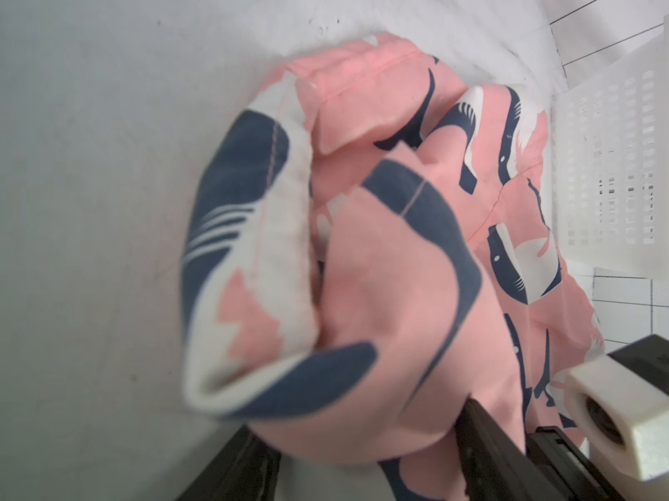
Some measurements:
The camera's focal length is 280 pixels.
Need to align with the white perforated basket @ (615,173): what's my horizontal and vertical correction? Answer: Right by 29.9 cm / up by 1.7 cm
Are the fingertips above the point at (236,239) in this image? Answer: No
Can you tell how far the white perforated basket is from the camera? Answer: 31.8 cm
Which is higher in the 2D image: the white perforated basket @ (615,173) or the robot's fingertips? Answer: The white perforated basket @ (615,173)
